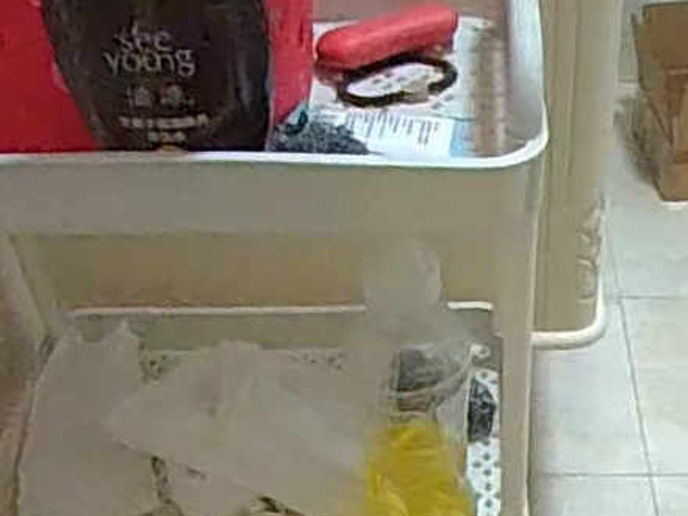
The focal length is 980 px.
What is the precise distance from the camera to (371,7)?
62.9 cm

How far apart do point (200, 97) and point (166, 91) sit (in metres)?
0.014

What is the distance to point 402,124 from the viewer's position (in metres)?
0.498

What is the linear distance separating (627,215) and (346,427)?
0.799 meters

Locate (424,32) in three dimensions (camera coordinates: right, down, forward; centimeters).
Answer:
(4.8, -12.7, 56.2)

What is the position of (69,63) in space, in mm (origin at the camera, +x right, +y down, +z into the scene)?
(-107, -77, 410)

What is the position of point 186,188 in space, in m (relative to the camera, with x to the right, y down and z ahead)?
(-0.089, -0.039, 0.586)

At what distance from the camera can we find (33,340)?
716 mm

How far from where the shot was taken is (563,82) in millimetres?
644

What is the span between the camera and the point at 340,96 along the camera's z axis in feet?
1.785

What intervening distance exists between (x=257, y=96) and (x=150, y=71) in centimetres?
4.8

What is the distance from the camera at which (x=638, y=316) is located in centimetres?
117.8

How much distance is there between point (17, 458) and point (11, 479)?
0.015 m

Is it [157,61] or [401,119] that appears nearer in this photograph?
[157,61]

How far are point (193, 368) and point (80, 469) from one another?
0.361ft

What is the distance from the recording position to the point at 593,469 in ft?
3.283

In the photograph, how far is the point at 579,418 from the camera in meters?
1.050

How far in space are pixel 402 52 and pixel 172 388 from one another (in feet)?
0.951

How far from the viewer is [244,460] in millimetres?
652
